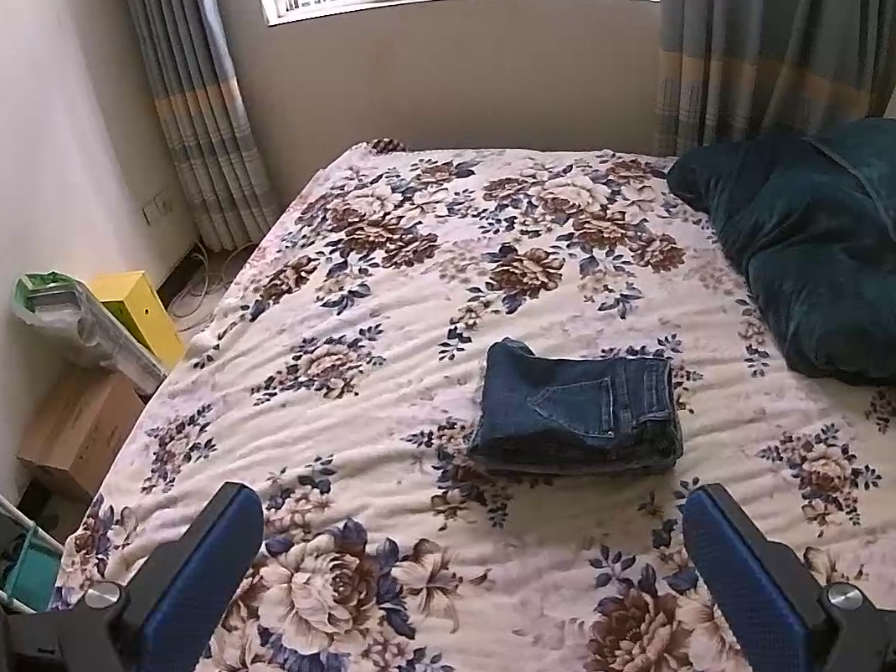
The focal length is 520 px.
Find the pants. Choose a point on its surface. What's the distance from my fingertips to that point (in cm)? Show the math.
Where the fingertips would meet: at (471, 467), depth ≈ 13.1 cm
Pants: at (579, 417), depth ≈ 69.7 cm
Forward = object depth − fingertip depth = 69.7 − 13.1 = 56.6 cm
Right of the fingertips ≈ 14.8 cm
Down from the fingertips ≈ 8.2 cm
Total distance = √(forward² + right² + down²) = √(56.6² + 14.8² + 8.2²) = 59.1 cm
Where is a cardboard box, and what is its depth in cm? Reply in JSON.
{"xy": [80, 429], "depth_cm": 119.1}
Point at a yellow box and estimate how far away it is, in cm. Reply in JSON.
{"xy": [143, 312], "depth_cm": 148.1}
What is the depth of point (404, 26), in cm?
146.2
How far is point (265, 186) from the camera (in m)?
1.94
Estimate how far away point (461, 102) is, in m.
1.62
